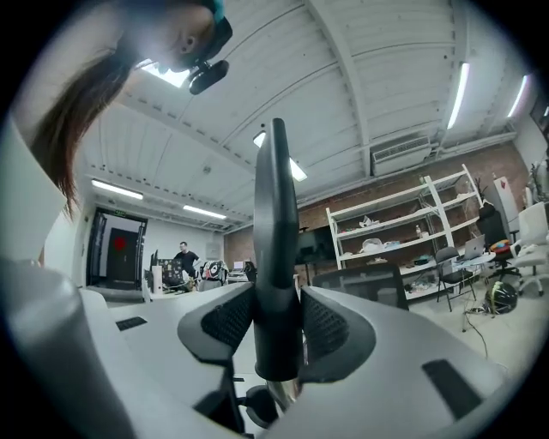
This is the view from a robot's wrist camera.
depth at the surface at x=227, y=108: 1.36 m
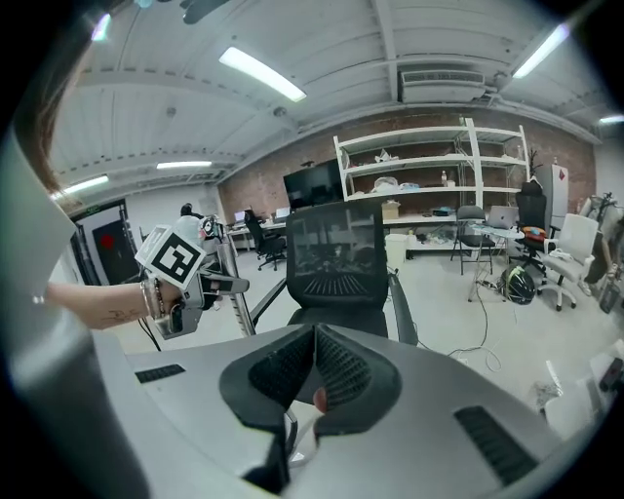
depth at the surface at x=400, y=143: 2.10 m
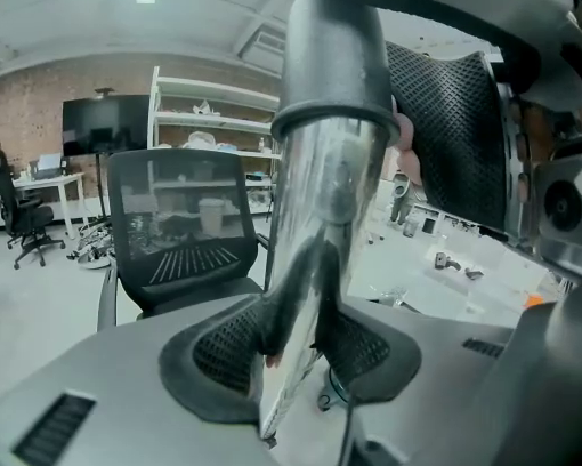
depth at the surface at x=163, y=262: 0.50 m
